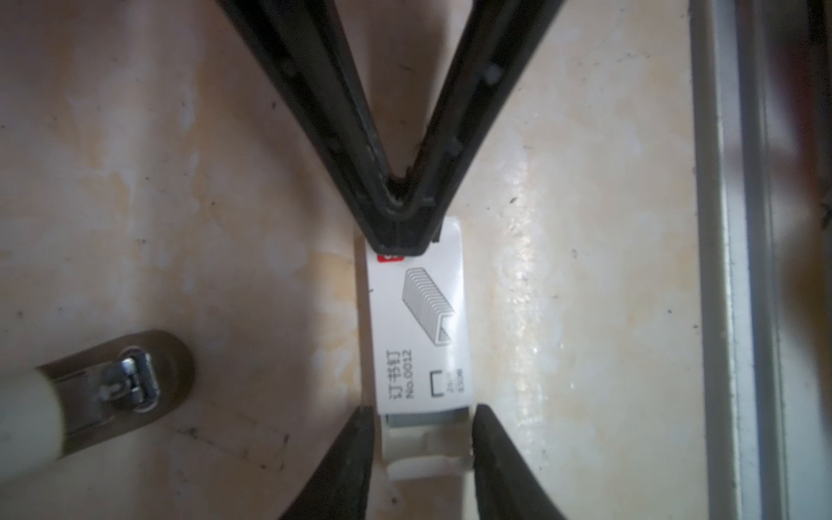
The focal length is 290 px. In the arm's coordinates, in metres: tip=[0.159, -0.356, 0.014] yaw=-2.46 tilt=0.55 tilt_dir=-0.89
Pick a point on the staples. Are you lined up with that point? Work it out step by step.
Staples: pixel (415, 420)
Spot straight below the gripper: (420, 425)
Error right in the picture ≈ -0.001 m
Error up in the picture ≈ 0.003 m
Picture right, in the arm's axes = (cos(yaw), sin(yaw)) = (cos(-2.46), sin(-2.46)) = (-0.777, -0.630)
Picture up, in the arm's axes = (-sin(yaw), cos(yaw)) = (0.630, -0.777)
Move = error right × picture right + error up × picture up = -0.001 × (-0.777, -0.630) + 0.003 × (0.630, -0.777) = (0.003, -0.002) m
Goal = tip + move = (0.159, -0.356) + (0.003, -0.002) = (0.162, -0.358) m
Distance to move = √(0.003² + (-0.002)²) = 0.004 m
Lined up (within 0.02 m)? 0.004 < 0.02, so yes
